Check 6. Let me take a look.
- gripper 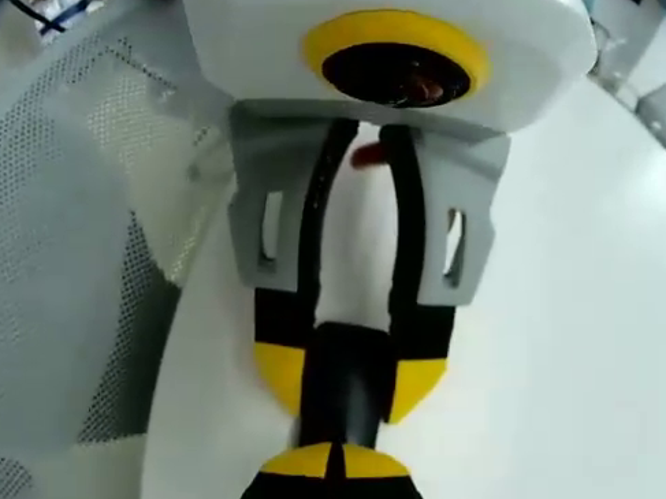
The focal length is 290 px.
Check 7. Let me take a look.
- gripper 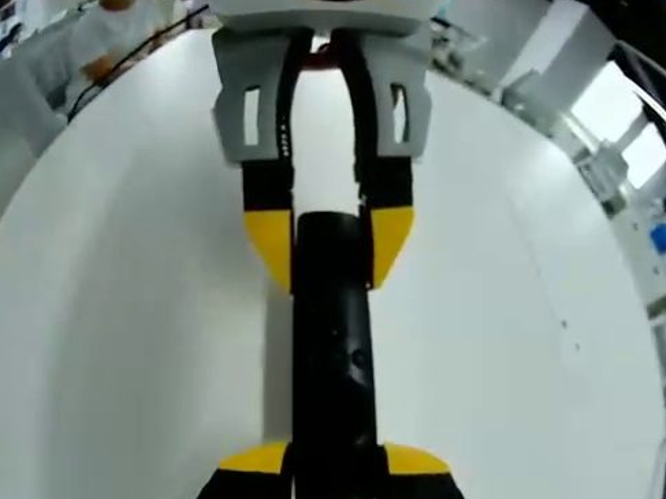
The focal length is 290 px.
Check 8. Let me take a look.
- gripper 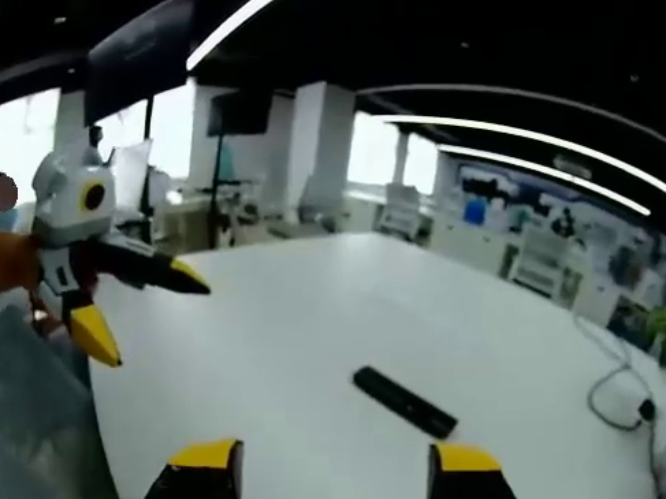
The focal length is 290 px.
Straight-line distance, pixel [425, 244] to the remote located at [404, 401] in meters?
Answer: 3.085 m
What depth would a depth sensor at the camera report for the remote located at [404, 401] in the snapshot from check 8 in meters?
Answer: 0.314 m
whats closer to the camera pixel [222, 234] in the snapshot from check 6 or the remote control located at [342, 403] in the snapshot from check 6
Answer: the remote control located at [342, 403] in the snapshot from check 6
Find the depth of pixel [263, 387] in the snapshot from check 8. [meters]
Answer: 0.324 m
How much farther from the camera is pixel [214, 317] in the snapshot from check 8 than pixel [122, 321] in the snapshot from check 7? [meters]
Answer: 0.328 m
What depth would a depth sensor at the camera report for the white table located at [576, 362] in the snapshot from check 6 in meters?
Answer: 0.141 m
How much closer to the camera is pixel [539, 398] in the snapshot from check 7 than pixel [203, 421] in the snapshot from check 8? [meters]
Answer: 0.068 m
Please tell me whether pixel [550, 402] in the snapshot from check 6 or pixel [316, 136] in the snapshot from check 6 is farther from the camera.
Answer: pixel [550, 402] in the snapshot from check 6
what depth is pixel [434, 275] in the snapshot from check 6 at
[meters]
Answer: 0.098 m
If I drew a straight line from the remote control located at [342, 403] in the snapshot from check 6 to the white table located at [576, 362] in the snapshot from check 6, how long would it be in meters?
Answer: 0.174 m
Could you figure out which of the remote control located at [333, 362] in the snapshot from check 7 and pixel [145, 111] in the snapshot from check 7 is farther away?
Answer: pixel [145, 111] in the snapshot from check 7
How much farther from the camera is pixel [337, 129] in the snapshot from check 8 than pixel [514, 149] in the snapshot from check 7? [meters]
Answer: 3.685 m
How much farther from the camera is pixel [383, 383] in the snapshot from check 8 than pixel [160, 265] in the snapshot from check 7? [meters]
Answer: 0.179 m
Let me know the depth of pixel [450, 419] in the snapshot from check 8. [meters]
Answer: 0.286 m
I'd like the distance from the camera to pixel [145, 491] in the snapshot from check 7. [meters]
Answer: 0.087 m
